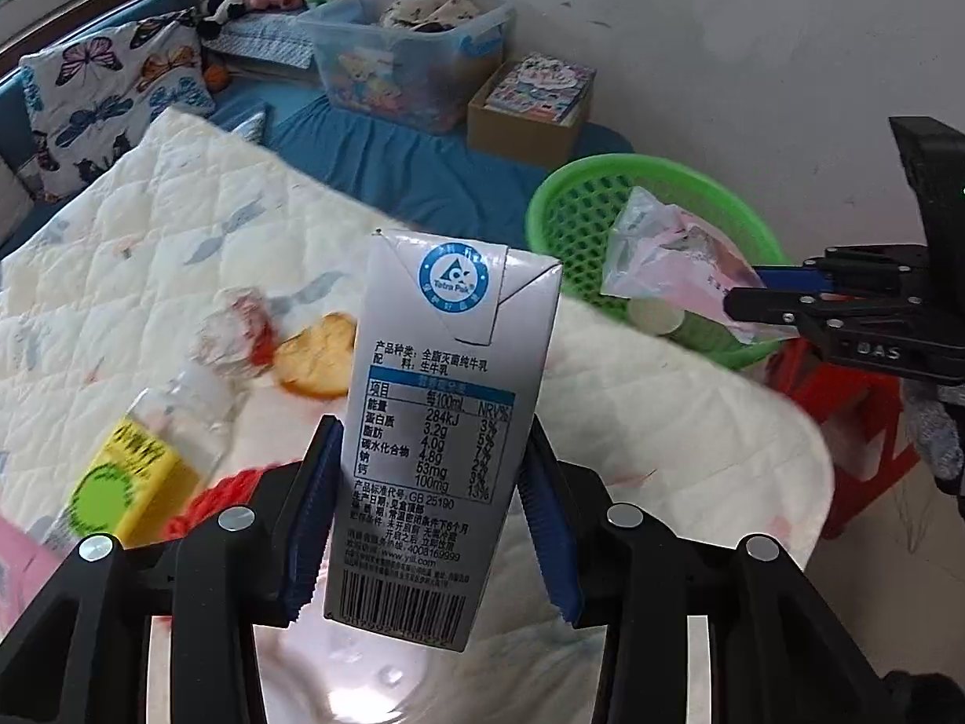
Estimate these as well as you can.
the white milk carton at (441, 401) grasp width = 4.0 centimeters
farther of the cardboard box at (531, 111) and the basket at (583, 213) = the cardboard box
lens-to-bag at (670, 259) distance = 22.7 centimeters
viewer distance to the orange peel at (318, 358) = 28.4 centimeters
